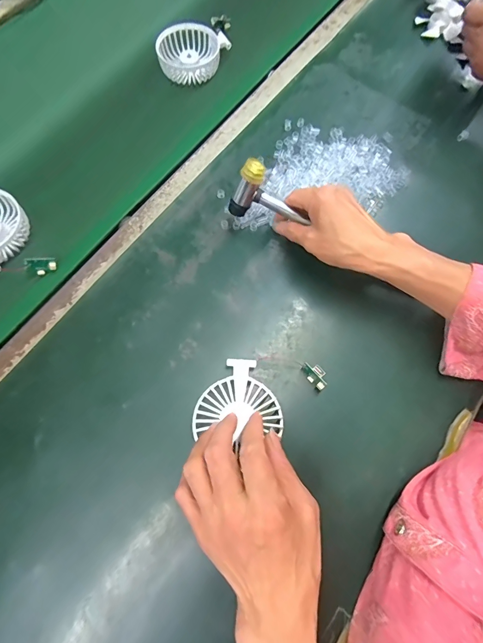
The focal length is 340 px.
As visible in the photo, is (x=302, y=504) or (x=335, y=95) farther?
(x=335, y=95)

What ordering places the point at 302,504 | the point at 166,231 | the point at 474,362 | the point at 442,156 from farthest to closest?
the point at 442,156 > the point at 166,231 > the point at 474,362 > the point at 302,504

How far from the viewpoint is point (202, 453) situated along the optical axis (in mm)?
262

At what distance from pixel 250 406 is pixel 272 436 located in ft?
0.14

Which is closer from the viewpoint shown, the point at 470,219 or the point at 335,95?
the point at 470,219

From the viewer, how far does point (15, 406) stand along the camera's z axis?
0.34 meters

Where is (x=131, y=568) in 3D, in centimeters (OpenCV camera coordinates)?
(-9.7, 21.8, 30.3)

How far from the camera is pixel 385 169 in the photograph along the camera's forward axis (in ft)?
1.44

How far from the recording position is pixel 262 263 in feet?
1.32

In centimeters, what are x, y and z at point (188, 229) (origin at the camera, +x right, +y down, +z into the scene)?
(-6.3, -11.0, 41.0)

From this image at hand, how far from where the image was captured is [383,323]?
1.250 feet

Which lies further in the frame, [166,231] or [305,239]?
[166,231]

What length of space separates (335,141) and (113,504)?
0.49 m

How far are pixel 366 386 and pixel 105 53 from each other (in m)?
0.78

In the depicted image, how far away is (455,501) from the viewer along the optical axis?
0.27m

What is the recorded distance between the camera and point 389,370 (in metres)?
0.37

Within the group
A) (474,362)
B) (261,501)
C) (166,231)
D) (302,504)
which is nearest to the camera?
(261,501)

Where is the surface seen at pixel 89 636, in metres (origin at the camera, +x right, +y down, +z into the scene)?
(-0.127, 0.264, 0.288)

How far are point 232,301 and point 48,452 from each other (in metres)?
0.24

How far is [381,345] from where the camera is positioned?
37.3 cm

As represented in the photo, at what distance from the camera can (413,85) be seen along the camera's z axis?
498 mm

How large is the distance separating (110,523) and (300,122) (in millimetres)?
517

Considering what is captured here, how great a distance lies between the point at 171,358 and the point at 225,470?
0.15 m
